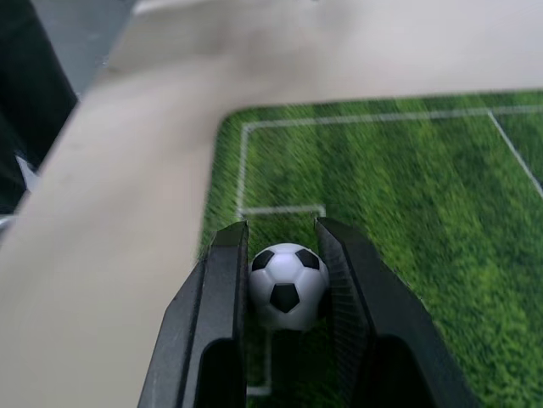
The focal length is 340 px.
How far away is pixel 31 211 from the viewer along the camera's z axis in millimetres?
130

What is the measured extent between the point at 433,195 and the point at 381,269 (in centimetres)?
6.0

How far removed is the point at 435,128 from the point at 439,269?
0.209 feet

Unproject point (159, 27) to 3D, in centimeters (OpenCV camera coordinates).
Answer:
(-7.2, -11.6, 22.0)

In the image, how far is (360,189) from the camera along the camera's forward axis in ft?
0.397

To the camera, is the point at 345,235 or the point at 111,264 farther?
the point at 111,264

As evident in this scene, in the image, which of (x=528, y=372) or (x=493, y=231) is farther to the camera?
(x=493, y=231)

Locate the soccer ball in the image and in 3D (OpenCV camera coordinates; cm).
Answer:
(288, 285), at (0.5, 1.9, 7.9)

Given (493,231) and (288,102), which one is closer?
(493,231)

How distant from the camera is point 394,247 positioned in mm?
106

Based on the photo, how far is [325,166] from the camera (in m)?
0.129

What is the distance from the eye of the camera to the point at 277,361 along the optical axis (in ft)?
0.284

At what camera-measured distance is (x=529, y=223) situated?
0.346ft

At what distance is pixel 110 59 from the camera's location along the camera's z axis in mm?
201

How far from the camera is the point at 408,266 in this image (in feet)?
0.332

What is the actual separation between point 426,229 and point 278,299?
5.9 cm

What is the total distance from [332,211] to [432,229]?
0.107 feet

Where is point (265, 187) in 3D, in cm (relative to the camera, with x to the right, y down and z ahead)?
(-0.1, -0.6, 12.5)
